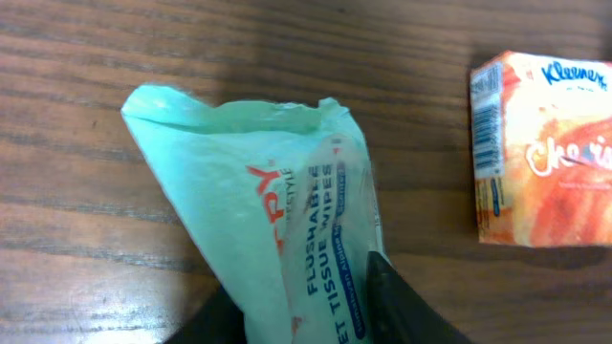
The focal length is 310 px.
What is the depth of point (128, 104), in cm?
10.4
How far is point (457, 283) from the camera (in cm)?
12.8
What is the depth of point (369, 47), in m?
0.13
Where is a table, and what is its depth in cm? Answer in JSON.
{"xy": [286, 57], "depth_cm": 12.1}
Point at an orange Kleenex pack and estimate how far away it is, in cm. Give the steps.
Position in the image: (545, 152)
Endpoints: (540, 55), (540, 247)
Size in the image = 247 − 55 = 192 px
Actual size ≈ 7.0 cm
Depth = focal length × actual size ÷ size in the image = 310 × 7.0 ÷ 192 = 11.3 cm
